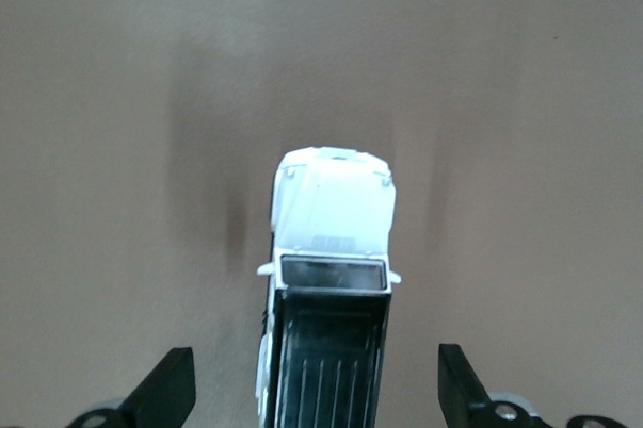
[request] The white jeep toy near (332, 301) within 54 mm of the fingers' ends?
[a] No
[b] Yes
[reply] b
